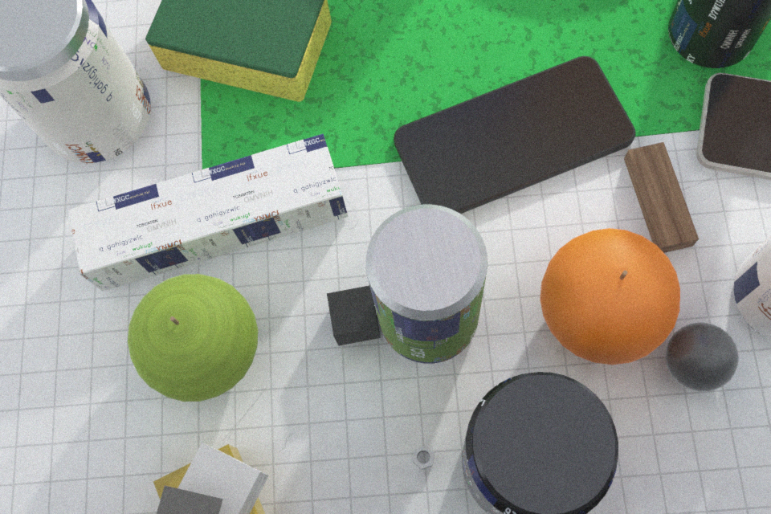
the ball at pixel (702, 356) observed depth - 52 centimeters
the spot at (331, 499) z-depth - 54 centimeters
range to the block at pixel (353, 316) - 55 centimeters
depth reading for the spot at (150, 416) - 57 centimeters
